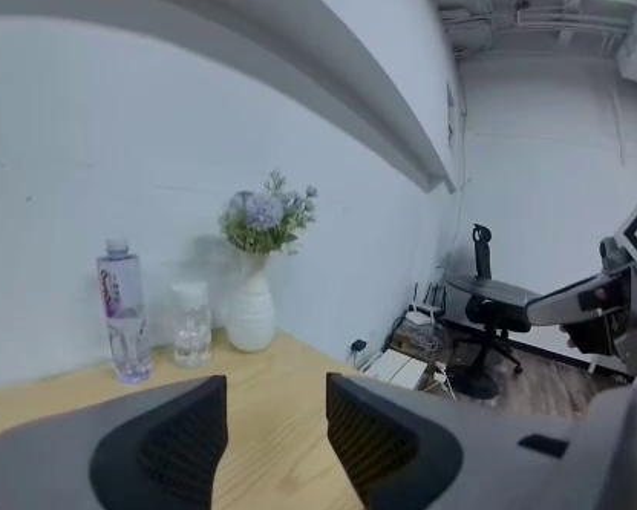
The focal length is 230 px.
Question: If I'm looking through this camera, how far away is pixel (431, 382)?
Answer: 132.7 cm.

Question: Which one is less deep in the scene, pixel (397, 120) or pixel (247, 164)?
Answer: Pixel (247, 164).

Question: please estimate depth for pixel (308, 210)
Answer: 43.6 cm.

